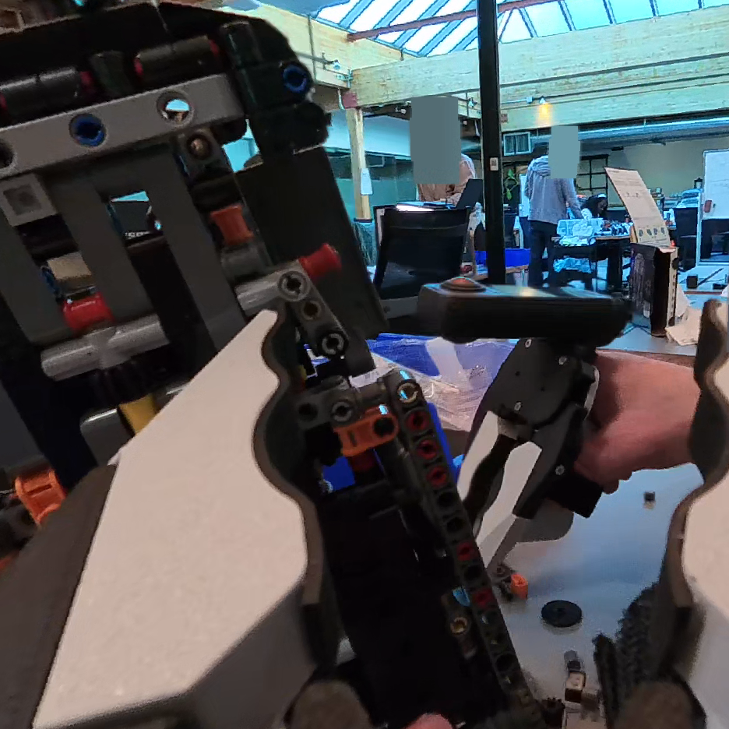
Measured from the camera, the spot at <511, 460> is 36.0 centimetres away.
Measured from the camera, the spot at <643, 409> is 32.5 centimetres away.
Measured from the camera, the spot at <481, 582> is 16.4 centimetres away.
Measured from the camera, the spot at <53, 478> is 13.6 centimetres away.
